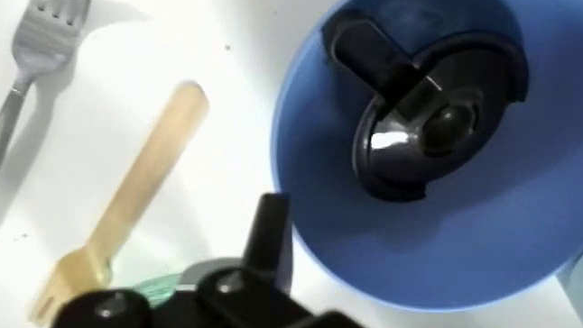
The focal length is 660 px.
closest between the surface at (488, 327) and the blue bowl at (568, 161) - The blue bowl at (568, 161)
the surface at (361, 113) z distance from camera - 0.323 m
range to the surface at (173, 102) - 0.340 m
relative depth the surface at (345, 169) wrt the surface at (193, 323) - 0.234 m
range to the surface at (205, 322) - 0.113 m
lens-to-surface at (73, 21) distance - 0.322 m
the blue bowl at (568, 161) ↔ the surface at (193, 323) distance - 0.277 m
